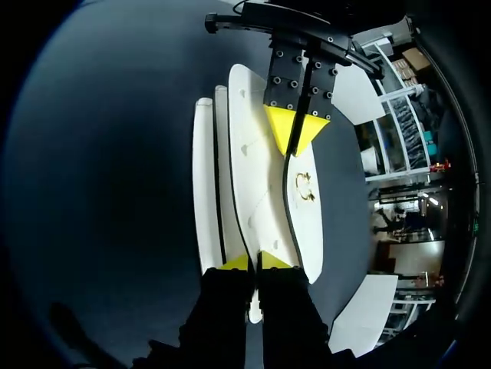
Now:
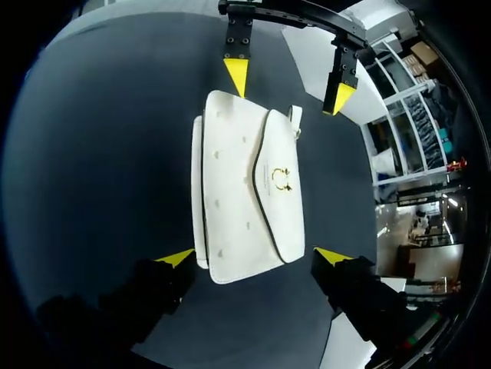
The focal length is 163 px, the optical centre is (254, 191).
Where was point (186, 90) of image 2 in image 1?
[186, 67]
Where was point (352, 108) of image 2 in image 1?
[350, 107]
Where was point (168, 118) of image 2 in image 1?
[162, 99]
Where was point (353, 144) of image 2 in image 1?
[349, 143]
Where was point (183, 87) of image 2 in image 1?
[182, 63]
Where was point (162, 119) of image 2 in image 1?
[154, 100]
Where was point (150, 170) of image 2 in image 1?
[137, 168]
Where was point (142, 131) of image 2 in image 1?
[126, 115]
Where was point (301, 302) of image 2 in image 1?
hidden
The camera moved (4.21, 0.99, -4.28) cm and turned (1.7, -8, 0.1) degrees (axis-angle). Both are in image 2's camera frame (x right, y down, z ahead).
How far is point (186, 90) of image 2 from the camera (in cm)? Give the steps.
Same point in image 1: (186, 67)
Lens distortion: too large to triangulate
Depth ≈ 19.9 cm
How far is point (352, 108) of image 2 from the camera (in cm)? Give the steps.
Same point in image 1: (350, 107)
Lens distortion: too large to triangulate
Depth ≈ 39.8 cm
